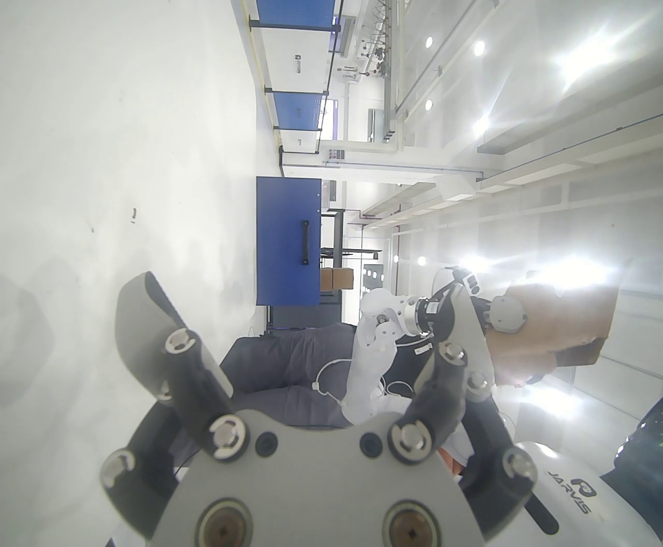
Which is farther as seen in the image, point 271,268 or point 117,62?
point 271,268

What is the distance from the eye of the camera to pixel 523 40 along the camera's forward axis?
11.042 feet

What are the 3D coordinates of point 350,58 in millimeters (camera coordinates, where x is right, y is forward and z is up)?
(682, 5666, 5110)

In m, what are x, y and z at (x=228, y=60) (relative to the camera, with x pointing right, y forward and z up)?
(-0.158, 0.400, 0.361)

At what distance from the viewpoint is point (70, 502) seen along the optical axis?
0.114m

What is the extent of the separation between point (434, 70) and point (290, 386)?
637.9 cm

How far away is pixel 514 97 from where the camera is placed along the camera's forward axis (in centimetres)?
390.6

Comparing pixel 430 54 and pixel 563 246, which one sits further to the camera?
pixel 430 54

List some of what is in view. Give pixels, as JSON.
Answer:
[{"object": "carton", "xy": [559, 321]}]

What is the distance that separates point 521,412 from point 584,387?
0.942 m

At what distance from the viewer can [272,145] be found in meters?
4.957

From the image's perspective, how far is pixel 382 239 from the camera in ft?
24.859

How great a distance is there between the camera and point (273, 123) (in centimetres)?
470.5

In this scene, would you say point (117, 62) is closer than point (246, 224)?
Yes

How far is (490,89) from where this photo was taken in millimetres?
4187

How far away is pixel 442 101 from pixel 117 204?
671.2cm

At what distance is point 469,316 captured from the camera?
104mm

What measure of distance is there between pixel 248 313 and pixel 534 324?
552mm
